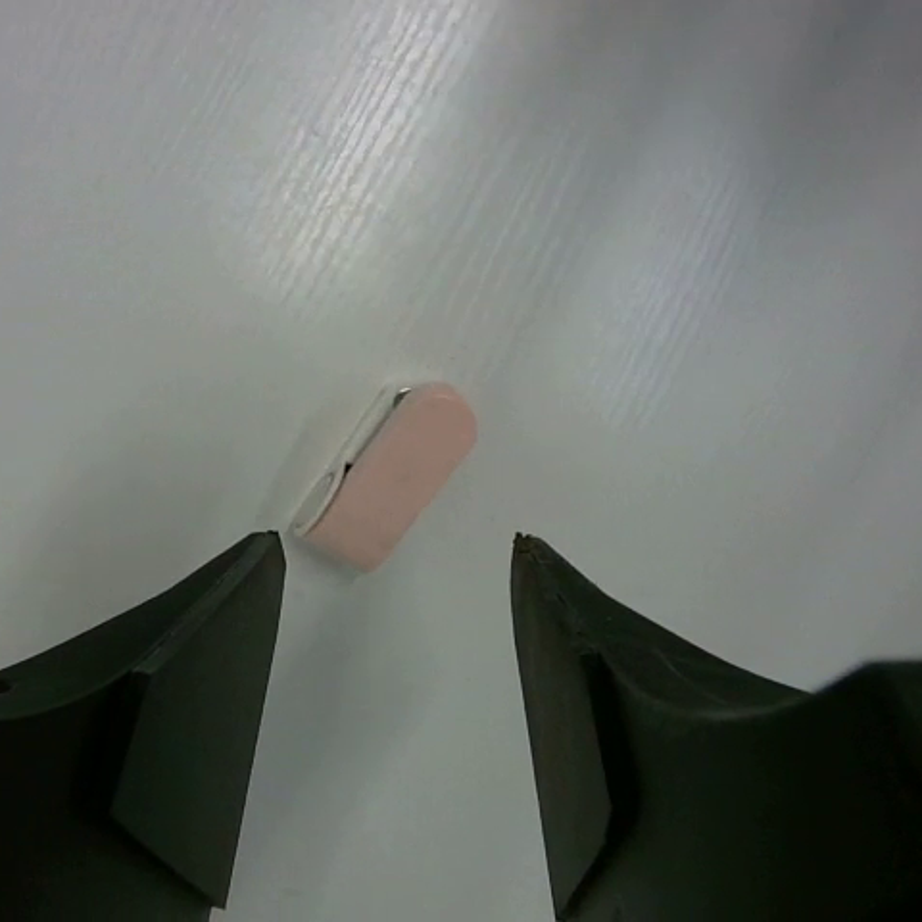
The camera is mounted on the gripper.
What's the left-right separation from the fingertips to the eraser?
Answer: 0.4 cm to the left
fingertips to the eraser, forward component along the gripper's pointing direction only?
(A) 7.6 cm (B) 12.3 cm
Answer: A
